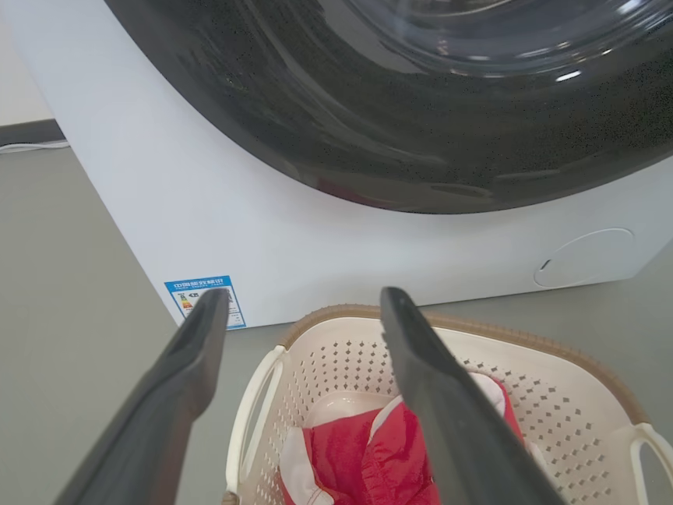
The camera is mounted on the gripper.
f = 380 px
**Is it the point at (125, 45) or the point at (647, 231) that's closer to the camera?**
The point at (125, 45).

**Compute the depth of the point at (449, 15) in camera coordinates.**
Approx. 24.5 centimeters.

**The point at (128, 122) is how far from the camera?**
Approx. 25.4 centimeters.

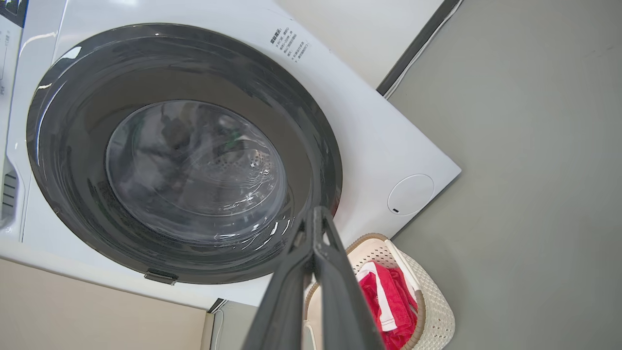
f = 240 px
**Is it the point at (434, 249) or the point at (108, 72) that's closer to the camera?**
The point at (108, 72).

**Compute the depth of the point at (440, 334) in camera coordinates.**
Approx. 37.7 centimeters.

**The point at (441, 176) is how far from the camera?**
Approx. 50.5 centimeters.

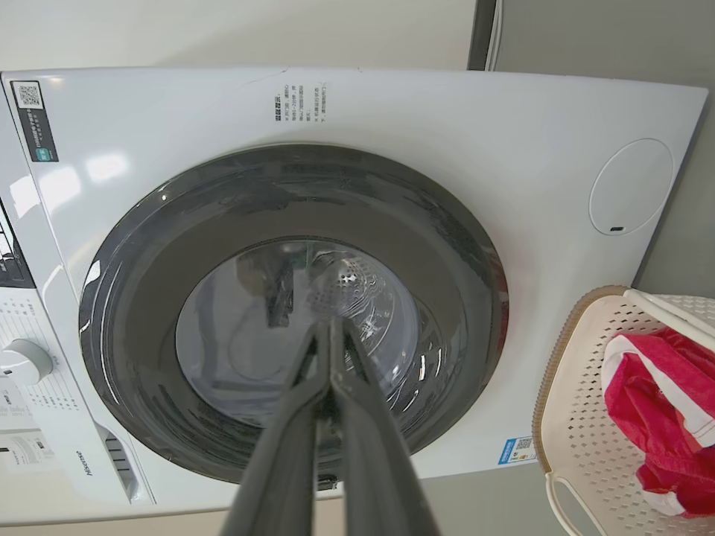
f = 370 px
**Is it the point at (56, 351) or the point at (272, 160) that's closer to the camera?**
The point at (272, 160).

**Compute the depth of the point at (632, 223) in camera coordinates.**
Approx. 45.0 centimeters.

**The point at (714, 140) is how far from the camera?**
Approx. 41.8 centimeters.

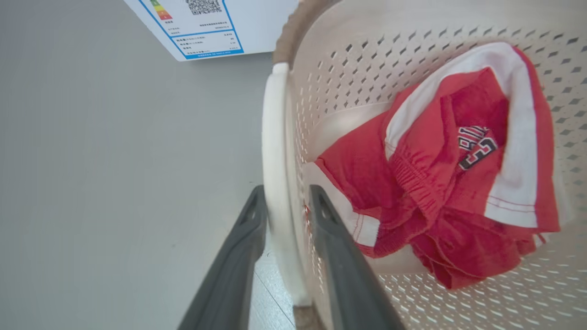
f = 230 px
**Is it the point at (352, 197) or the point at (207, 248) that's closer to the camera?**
The point at (352, 197).

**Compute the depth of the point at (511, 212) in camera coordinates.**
Approx. 15.6 centimeters.

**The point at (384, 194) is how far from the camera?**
Approx. 19.1 centimeters.

